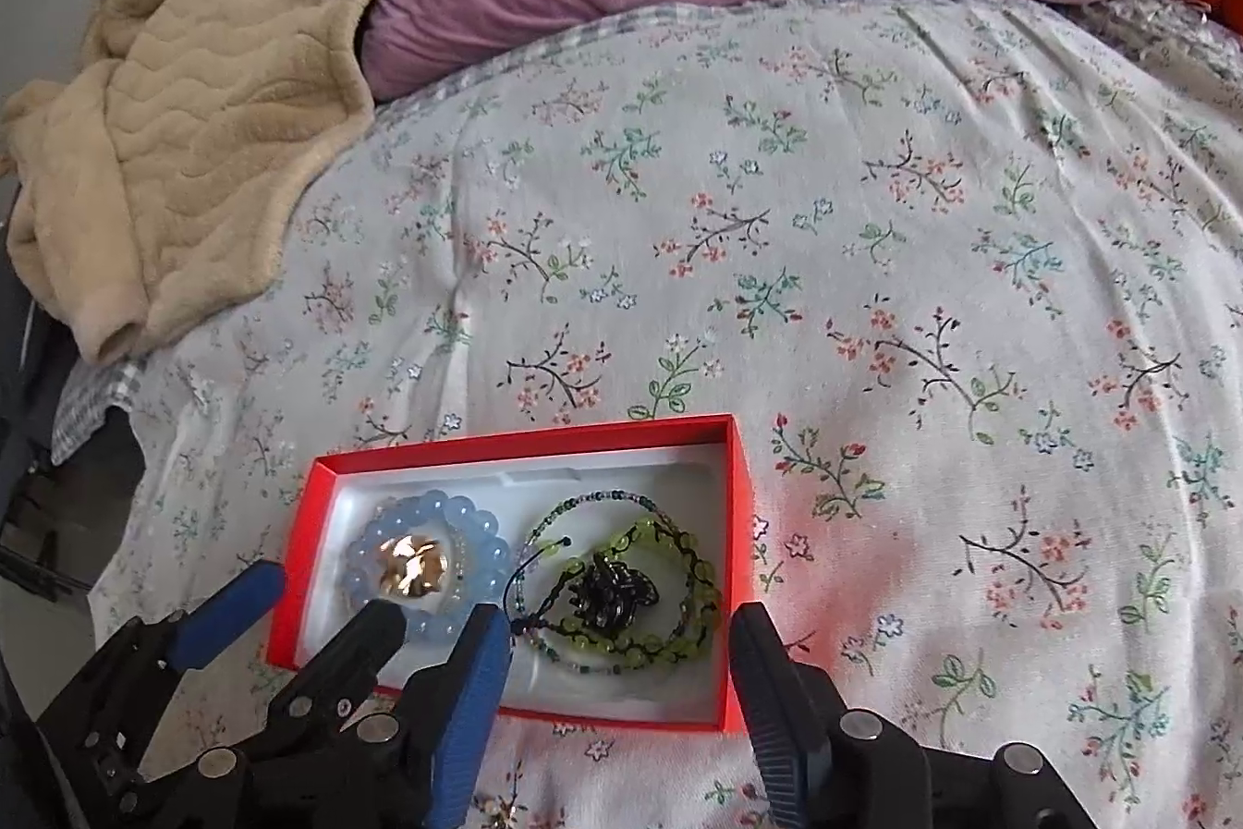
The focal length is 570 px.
> With the red box at [683, 431] as the fixed target, is the dark charm moved down or up in the image?
Up
> In this gripper camera view, is the dark charm too wide to fit between fingers that open to 1 cm? (Y/N)
Y
